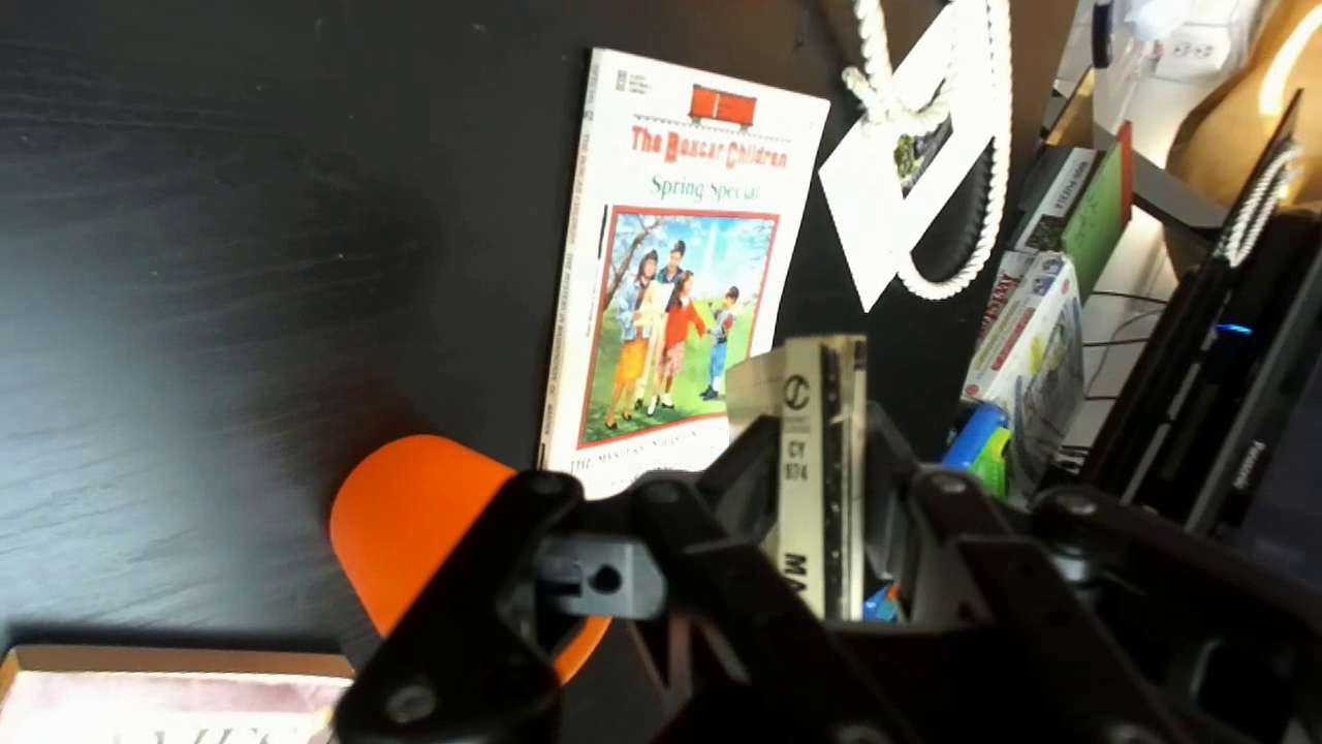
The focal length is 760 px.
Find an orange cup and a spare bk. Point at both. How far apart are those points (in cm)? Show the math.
Orange cup: at (417, 518), depth ≈ 23.9 cm
Spare bk: at (177, 712), depth ≈ 23.9 cm
Gap in the image plane ≈ 9.7 cm
Depth gap = 23.9 - 23.9 = 0.0 cm
Straight-line distance = √(gap in the image plane² + depth gap²) = √(9.7² + 0.0²) = 9.7 cm
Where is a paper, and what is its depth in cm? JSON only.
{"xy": [862, 207], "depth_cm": 45.2}
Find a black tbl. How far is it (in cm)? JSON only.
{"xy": [207, 309], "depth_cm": 21.9}
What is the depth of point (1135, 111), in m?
1.460
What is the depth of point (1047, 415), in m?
1.136
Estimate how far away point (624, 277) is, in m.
0.315
